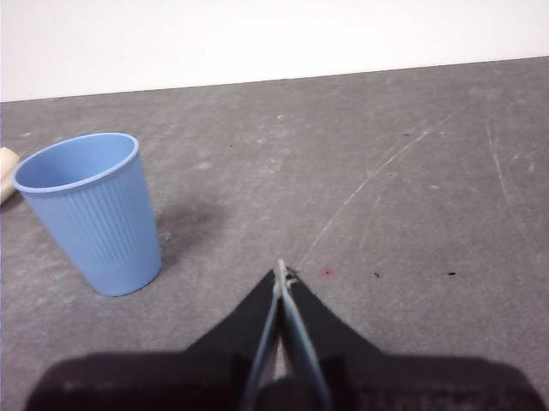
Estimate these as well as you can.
[request] how far away is the point at (215, 27) from the camera in this shot
Answer in a sentence.
[reply] It's 27.0 inches away.
[request] how far apart the point at (328, 255) and the point at (290, 244)
Tell me briefly.
[reply] About 1.4 inches apart.
[request] What's the range from the camera to the point at (328, 255)? Answer in a sentence.
[reply] It's roughly 12.4 inches from the lens.
[request] Can you tell how much farther the camera is from the point at (352, 76) than from the point at (421, 150)? Tell me briefly.
[reply] Estimated 10.1 inches.
[request] distance from camera to the point at (151, 137)? Tell me briefly.
[reply] Depth: 22.2 inches.
[request] Please tell me the depth of the point at (290, 244) as seen from the camera. Tell me briefly.
[reply] Around 13.1 inches.
